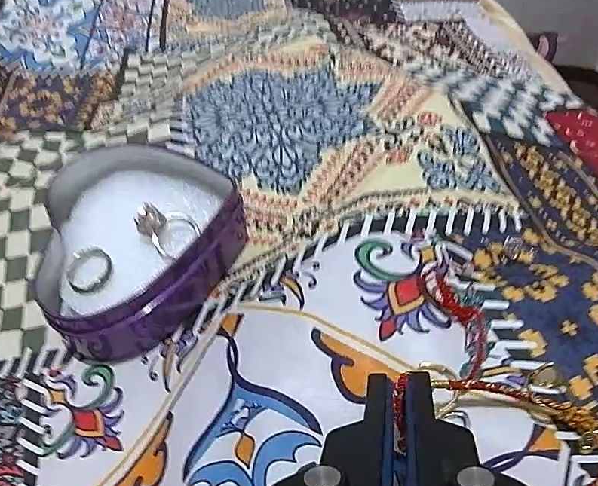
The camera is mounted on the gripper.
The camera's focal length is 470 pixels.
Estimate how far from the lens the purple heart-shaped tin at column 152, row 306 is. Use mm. 178 mm
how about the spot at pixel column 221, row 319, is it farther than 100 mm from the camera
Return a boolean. True
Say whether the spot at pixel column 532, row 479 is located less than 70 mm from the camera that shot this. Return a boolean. False
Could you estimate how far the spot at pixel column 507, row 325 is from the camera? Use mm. 156 mm
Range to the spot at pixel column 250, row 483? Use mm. 121 mm
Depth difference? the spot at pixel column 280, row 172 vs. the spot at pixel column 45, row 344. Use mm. 62 mm
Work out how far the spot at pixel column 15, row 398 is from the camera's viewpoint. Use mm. 172 mm
